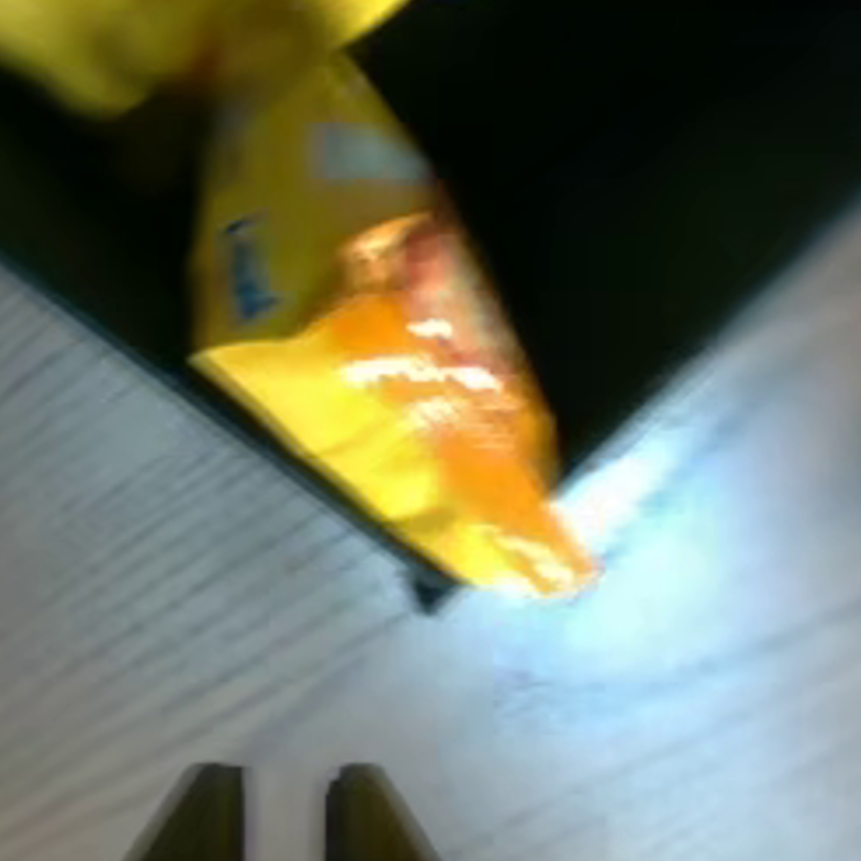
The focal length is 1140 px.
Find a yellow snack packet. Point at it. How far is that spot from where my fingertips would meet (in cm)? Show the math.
Where the fingertips would meet: pixel (266, 821), depth ≈ 9.5 cm
Yellow snack packet: pixel (351, 341), depth ≈ 12.9 cm
Forward = object depth - fingertip depth = 12.9 - 9.5 = 3.4 cm
Right of the fingertips ≈ 0.9 cm
Down from the fingertips ≈ -4.3 cm
Total distance = √(forward² + right² + down²) = √(3.4² + 0.9² + (-4.3)²) = 5.6 cm
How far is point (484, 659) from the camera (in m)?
0.267
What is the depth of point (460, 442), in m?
0.139
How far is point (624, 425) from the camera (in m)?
0.144
